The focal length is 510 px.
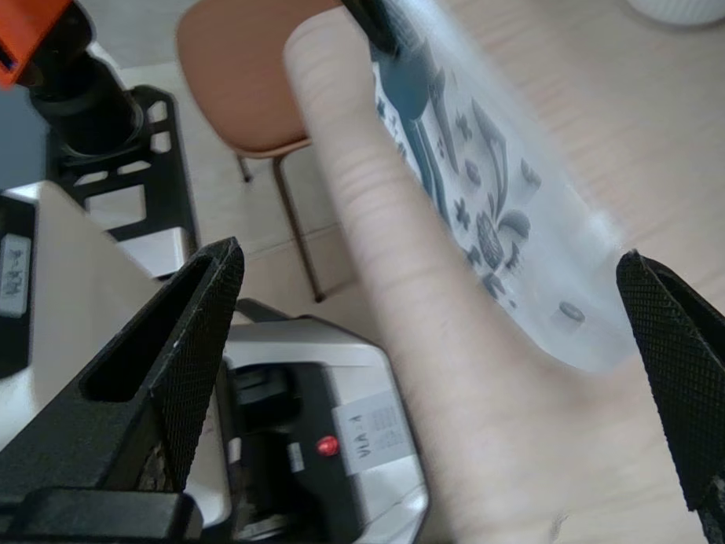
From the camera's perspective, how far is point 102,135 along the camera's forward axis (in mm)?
556

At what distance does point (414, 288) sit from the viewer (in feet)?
0.97

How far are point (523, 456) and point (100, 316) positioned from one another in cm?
24.6

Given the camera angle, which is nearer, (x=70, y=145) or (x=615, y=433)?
(x=615, y=433)

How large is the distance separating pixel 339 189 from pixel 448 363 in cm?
14.4

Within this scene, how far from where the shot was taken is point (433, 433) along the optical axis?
263 millimetres

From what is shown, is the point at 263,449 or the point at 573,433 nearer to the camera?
the point at 573,433

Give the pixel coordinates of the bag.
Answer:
(513, 219)

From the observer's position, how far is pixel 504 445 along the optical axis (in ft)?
0.81

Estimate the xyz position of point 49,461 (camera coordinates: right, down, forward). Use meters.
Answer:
(-0.039, 0.024, 0.064)

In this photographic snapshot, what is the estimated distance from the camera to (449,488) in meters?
0.25

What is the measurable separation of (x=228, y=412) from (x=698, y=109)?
1.482 feet

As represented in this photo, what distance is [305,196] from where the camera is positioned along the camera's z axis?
1340mm

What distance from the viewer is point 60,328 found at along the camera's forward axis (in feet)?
0.82

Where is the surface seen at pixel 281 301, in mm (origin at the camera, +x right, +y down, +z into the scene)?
(-189, 68, 1205)

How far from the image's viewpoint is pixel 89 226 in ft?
1.02

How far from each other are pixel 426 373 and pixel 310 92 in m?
0.23

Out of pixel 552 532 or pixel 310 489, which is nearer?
pixel 552 532
